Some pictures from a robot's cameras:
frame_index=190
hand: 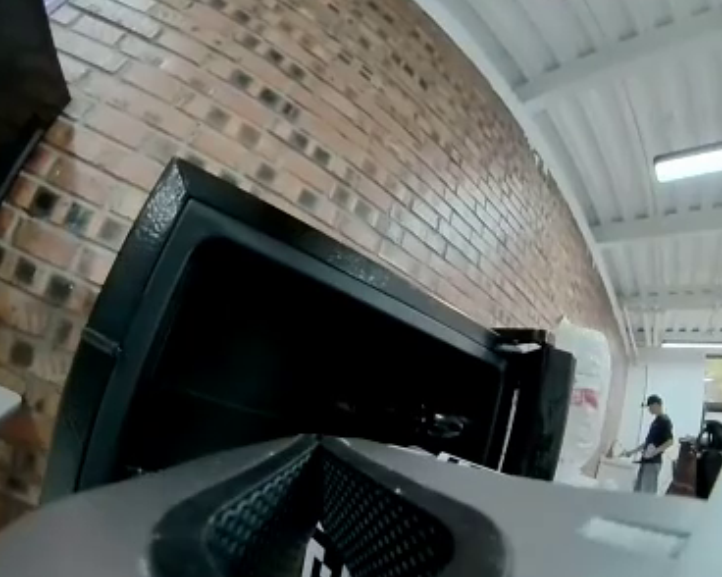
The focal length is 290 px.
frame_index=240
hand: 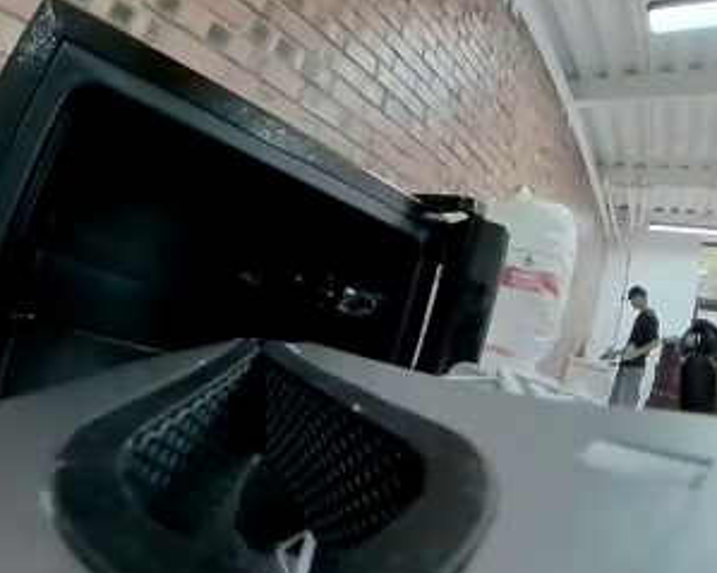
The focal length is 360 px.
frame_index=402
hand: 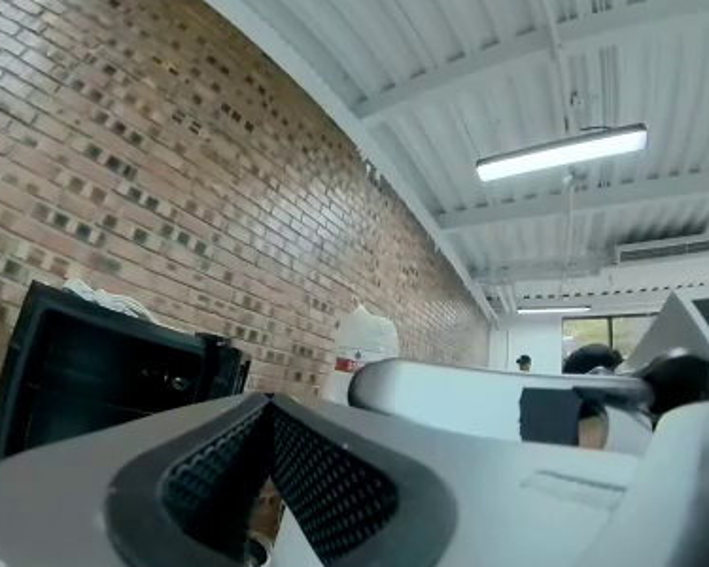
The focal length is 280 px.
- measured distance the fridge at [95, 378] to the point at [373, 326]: 100.5 centimetres
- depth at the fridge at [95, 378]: 52.0 centimetres
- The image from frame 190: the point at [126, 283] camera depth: 12.1 centimetres
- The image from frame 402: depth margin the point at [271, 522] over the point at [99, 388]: 62.4 centimetres
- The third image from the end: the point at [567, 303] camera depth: 178.1 centimetres
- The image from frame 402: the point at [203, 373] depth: 50.4 centimetres
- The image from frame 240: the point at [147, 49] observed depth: 14.0 centimetres
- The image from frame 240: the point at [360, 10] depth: 73.2 centimetres
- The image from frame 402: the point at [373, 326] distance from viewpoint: 121.8 centimetres
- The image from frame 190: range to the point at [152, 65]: 42.3 centimetres
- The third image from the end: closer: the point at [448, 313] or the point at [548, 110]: The point at [448, 313]
